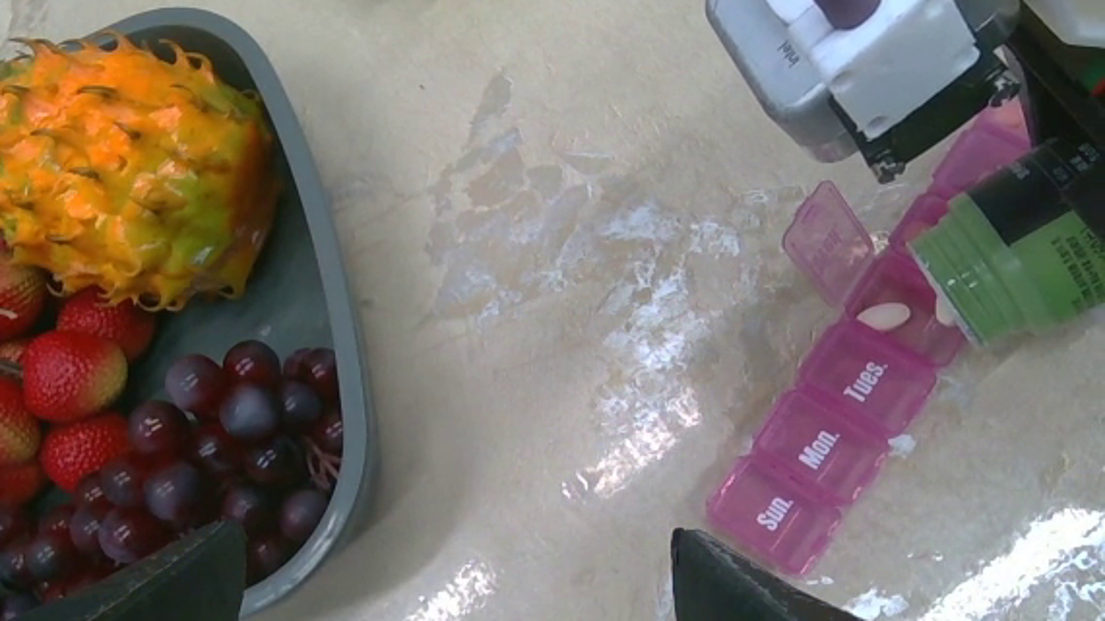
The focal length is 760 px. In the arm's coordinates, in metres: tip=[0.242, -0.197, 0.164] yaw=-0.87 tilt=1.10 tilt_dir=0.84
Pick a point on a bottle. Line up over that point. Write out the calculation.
Bottle: at (1012, 257)
Spot straight below the gripper: (573, 572)
Offset right in the picture ≈ 0.138 m
Offset up in the picture ≈ 0.081 m
Picture right, in the arm's axes = (cos(yaw), sin(yaw)) = (cos(-0.87), sin(-0.87)) = (0.645, -0.764)
Picture up, in the arm's axes = (-sin(yaw), cos(yaw)) = (0.764, 0.645)
Move = offset right · picture right + offset up · picture up = 0.138 · (0.645, -0.764) + 0.081 · (0.764, 0.645) = (0.151, -0.053) m
Goal = tip + move = (0.242, -0.197) + (0.151, -0.053) = (0.393, -0.250) m
Length of the move = √(0.151² + (-0.053)²) = 0.160 m
Lined up to begin with (within 0.02 m)? 0.160 ≥ 0.02, so no
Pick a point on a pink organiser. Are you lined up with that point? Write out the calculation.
Pink organiser: at (865, 383)
Spot straight below the gripper: (573, 572)
Offset right in the picture ≈ 0.106 m
Offset up in the picture ≈ 0.061 m
Picture right, in the arm's axes = (cos(yaw), sin(yaw)) = (cos(-0.87), sin(-0.87)) = (0.645, -0.764)
Picture up, in the arm's axes = (-sin(yaw), cos(yaw)) = (0.764, 0.645)
Move = offset right · picture right + offset up · picture up = 0.106 · (0.645, -0.764) + 0.061 · (0.764, 0.645) = (0.115, -0.042) m
Goal = tip + move = (0.242, -0.197) + (0.115, -0.042) = (0.357, -0.239) m
Length of the move = √(0.115² + (-0.042)²) = 0.122 m
Lined up (within 0.02 m)? 0.122 ≥ 0.02, so no
